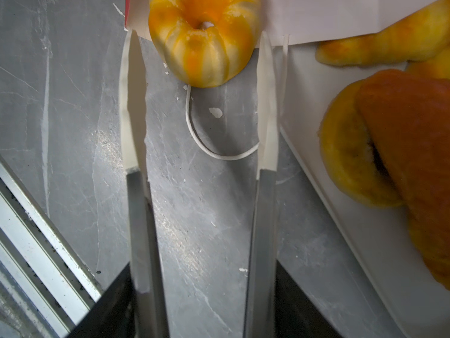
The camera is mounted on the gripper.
1. how much sideways and how much vertical for the gripper to target the orange-brown bun seen at [432, 165]
Use inches.
right by 5.5 inches / up by 1.0 inches
2. What's the forward offset of the orange-brown bun seen at [432, 165] from the fingertips along the tool axis in inches?
about 1.7 inches
